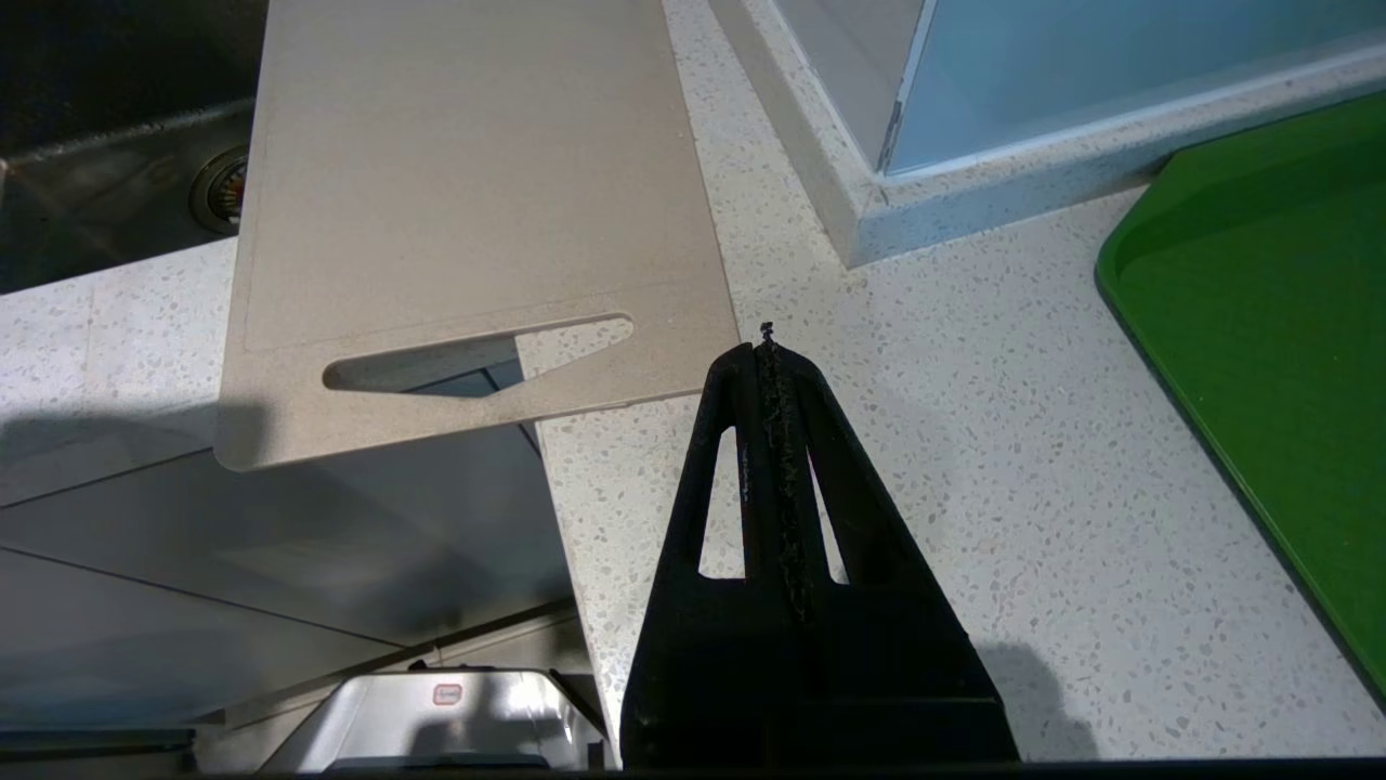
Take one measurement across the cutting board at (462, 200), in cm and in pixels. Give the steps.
True span ≈ 24.5 cm
Edge pixels: (241, 238), (696, 160)
Apparent span = sqrt((696 - 241)^2 + (238 - 160)^2) = 462 px
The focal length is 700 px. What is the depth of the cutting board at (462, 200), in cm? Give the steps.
Depth = focal length * true span / apparent span = 700 * 24.5 / 462 = 37.1 cm
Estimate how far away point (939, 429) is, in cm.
31.0
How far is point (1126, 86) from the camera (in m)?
0.309
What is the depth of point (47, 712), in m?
0.757
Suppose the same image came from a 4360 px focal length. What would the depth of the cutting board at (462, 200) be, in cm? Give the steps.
Depth = focal length * true span / apparent span = 4360 * 24.5 / 462 = 231.2 cm
